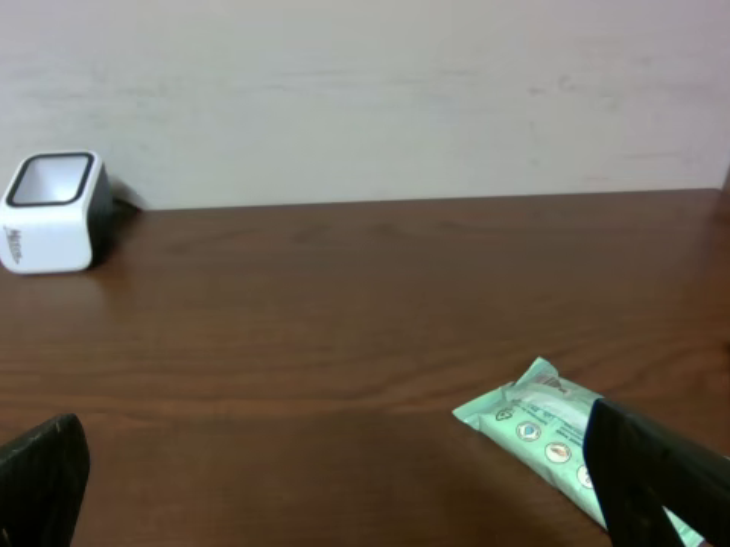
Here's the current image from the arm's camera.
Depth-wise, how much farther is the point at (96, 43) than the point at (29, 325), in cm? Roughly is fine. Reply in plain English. Looks like 10 centimeters.
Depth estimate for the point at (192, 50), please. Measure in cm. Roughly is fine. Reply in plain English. Somewhere near 50 centimeters.
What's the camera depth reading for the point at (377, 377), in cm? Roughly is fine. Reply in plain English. The camera is 35 centimeters from the point at (377, 377).
